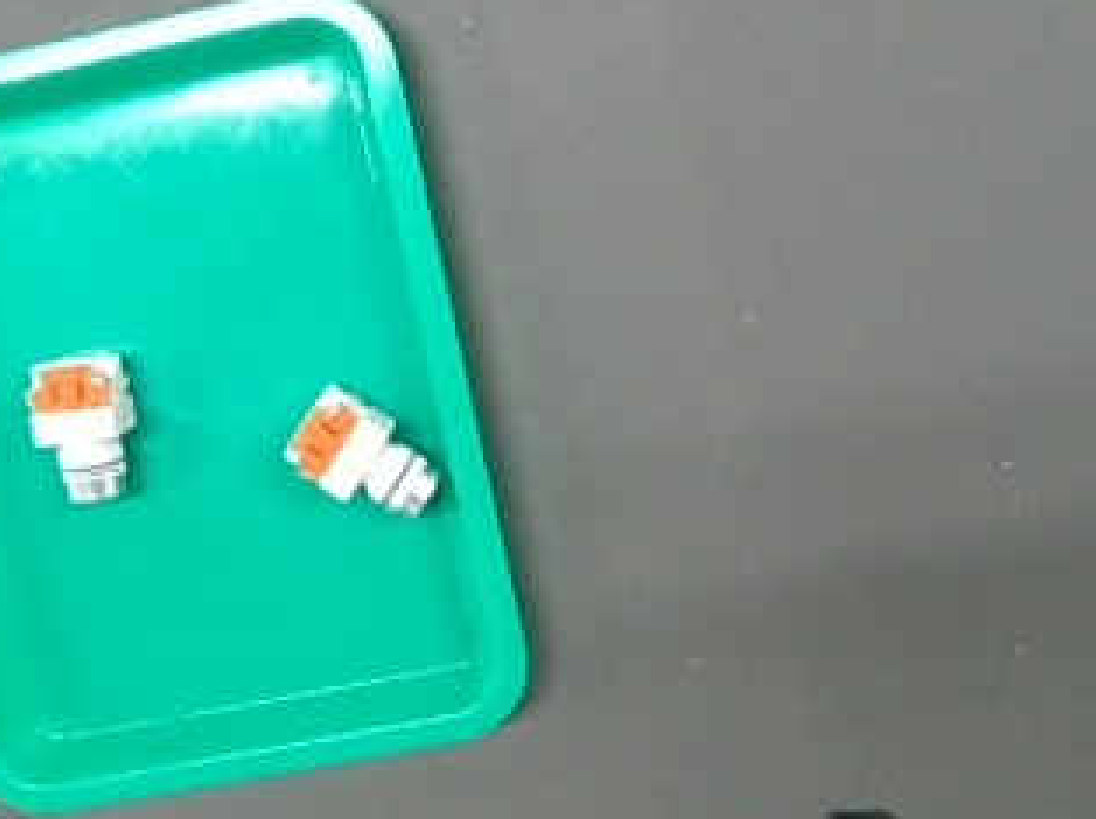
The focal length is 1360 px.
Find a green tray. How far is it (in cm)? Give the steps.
Location: (187, 194)
Endpoints: (76, 38), (241, 776)
Span in the image = √((241 − 76)² + (776 − 38)²) = 756 px
Real span ≈ 33.1 cm
Distance = focal length × real span / span in the image = 1360 × 33.1 / 756 = 59.5 cm
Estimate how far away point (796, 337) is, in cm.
59.5
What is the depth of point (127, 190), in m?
0.595
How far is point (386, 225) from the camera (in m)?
0.592
